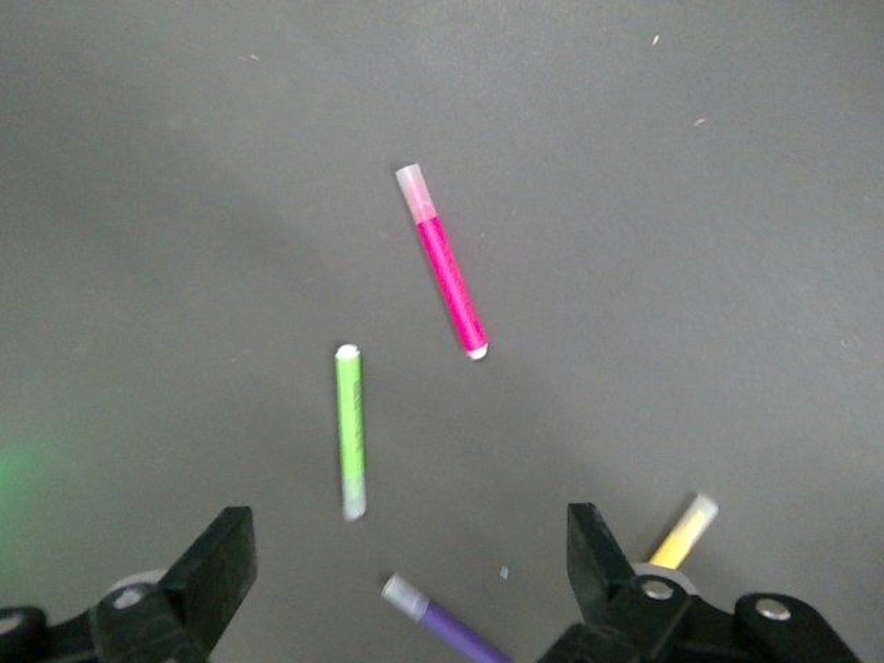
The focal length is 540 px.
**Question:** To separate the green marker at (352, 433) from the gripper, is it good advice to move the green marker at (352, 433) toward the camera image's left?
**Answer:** yes

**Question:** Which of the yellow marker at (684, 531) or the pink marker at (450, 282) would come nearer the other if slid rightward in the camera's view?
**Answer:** the pink marker

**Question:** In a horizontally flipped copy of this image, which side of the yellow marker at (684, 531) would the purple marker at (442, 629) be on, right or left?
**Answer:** right

